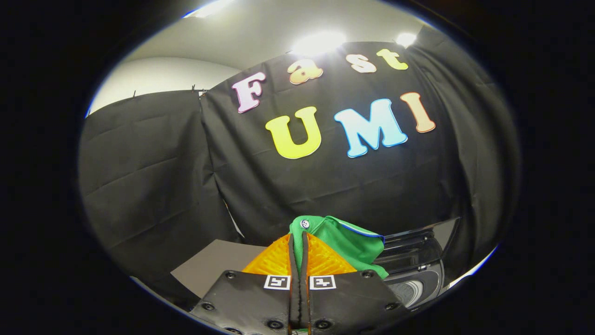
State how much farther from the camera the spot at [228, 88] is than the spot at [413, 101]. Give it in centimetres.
Depth-wise, the spot at [228, 88] exceeds the spot at [413, 101] by 24.1 centimetres.
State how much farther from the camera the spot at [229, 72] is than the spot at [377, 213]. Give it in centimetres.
Depth-wise, the spot at [229, 72] exceeds the spot at [377, 213] by 88.5 centimetres.
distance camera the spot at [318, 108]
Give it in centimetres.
The spot at [318, 108] appears at a camera distance of 82.8 centimetres.
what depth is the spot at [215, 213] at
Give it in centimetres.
From the lens, the spot at [215, 213] is about 85.3 centimetres away.
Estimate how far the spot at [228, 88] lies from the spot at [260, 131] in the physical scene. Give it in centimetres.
Straight-line distance, the spot at [260, 131] to the spot at [228, 88]: 52.9 centimetres.
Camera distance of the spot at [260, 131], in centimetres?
From where the picture was taken, the spot at [260, 131] is about 91.4 centimetres away.
